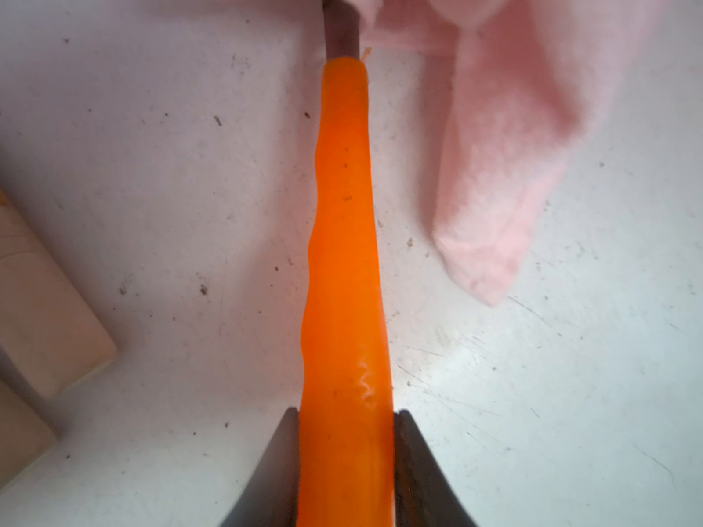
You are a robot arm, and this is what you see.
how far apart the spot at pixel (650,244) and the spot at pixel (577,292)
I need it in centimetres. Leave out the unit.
4.6

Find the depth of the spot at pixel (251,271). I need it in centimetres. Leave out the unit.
12.2

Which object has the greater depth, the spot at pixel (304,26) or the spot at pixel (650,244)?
spot at pixel (650,244)

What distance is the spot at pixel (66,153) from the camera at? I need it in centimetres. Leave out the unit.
10.9

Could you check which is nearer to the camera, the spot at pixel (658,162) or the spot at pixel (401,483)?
spot at pixel (401,483)

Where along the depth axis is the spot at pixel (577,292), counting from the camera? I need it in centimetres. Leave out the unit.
14.6

